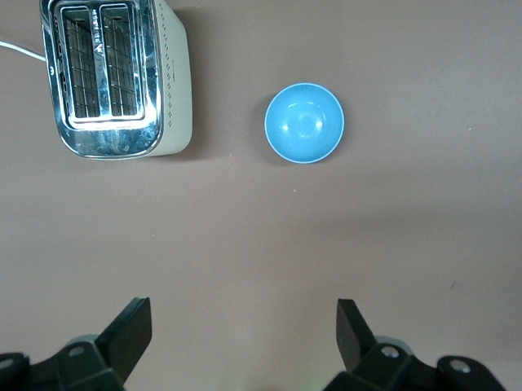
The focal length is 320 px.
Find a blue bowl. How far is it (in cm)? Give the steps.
Position in the image: (305, 117)
Edges: (304, 83), (304, 163)
Apparent span = 163 - 83 = 80 px
Real span ≈ 13.8 cm
Depth = focal length · real span / apparent span = 320 · 13.8 / 80 = 55.2 cm
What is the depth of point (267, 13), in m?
0.565
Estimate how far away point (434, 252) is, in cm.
62.3
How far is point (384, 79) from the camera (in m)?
0.575
